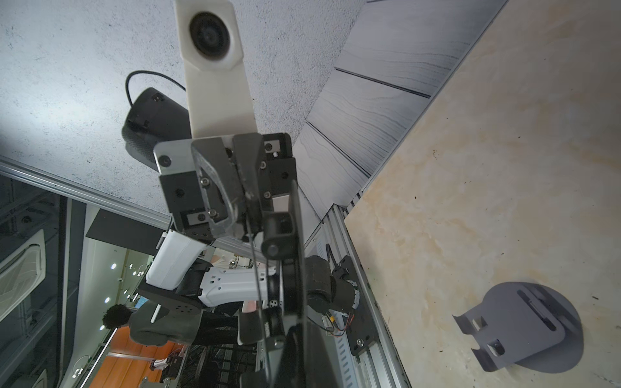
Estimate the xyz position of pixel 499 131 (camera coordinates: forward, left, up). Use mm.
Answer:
(328, -292, 105)

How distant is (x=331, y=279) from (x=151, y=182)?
21.74 inches

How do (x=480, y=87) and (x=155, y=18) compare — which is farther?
(x=155, y=18)

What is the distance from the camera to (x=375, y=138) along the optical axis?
1.916ft

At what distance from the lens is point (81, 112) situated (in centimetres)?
51.3

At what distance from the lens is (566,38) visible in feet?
0.975

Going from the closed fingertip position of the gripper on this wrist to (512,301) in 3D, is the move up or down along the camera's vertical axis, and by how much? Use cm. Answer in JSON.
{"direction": "down", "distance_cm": 4.6}

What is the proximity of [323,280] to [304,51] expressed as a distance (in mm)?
458

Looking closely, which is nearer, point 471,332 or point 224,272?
point 471,332

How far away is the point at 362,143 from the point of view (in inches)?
23.26

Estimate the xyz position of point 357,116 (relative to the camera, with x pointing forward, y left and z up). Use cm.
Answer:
(55.8, -13.2, 21.4)

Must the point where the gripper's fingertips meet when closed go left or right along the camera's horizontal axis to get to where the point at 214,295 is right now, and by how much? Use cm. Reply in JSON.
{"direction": "left", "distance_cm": 18.0}

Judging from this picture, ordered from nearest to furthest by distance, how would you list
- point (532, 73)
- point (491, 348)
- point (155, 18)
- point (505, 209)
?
point (491, 348) → point (505, 209) → point (532, 73) → point (155, 18)

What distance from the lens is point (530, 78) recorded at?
1.046 feet

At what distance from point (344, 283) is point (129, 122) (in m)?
0.410

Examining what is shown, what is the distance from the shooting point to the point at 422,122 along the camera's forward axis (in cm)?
47.6

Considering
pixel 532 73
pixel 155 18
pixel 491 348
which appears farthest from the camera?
pixel 155 18

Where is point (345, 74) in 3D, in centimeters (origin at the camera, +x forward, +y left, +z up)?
(51.0, -9.3, 28.8)

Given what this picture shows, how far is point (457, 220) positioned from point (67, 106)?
84.0 centimetres

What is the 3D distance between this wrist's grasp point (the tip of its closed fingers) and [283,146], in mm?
129

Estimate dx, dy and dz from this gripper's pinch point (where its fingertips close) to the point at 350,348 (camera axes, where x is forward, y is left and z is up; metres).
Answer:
(0.321, -0.083, -0.202)

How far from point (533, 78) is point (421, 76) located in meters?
0.233

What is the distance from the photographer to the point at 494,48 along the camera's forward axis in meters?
0.387

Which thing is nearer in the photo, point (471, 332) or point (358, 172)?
point (471, 332)

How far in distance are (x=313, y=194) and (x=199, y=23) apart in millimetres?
554

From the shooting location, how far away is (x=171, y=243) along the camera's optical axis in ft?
1.169

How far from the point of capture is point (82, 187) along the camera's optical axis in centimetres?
60.4
